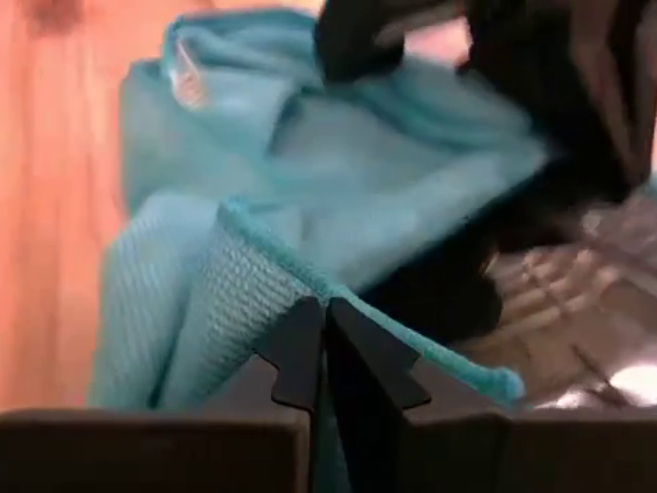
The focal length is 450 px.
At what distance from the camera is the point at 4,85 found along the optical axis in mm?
228

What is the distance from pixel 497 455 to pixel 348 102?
7.61 inches

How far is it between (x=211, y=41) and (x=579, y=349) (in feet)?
0.65

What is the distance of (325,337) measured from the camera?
92 mm

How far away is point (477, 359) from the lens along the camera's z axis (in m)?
0.14

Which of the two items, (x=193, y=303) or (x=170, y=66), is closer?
(x=193, y=303)

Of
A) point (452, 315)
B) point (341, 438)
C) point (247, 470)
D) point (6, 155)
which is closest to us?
point (247, 470)

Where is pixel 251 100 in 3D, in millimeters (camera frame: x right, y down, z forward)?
(-34, -63, 190)

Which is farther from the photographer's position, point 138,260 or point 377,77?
point 377,77

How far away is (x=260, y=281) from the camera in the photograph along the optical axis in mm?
105

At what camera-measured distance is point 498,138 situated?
18.4 centimetres

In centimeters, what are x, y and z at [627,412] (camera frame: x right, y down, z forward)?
(2.4, 1.4, 3.8)

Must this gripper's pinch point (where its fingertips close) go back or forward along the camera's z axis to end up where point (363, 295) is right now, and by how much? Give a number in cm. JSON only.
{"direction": "forward", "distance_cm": 3.5}

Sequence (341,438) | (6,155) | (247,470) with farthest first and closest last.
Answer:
(6,155)
(341,438)
(247,470)

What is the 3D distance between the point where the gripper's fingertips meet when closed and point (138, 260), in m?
0.06

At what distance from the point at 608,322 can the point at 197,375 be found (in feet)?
0.43

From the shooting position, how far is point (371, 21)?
13.9 centimetres

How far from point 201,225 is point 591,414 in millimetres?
113

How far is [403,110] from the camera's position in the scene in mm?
199

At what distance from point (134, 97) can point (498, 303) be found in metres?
0.18

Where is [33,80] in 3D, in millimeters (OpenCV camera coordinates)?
(-164, -93, 233)

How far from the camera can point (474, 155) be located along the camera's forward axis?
183 mm

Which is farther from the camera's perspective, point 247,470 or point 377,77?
point 377,77

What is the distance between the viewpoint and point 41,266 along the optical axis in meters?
0.15

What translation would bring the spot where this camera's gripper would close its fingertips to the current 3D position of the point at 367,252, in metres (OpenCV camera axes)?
(0.011, -0.016, 0.035)

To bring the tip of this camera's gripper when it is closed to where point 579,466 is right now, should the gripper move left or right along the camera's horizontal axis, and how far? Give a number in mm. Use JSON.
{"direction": "right", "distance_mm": 19}

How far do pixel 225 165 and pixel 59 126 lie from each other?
0.320 feet
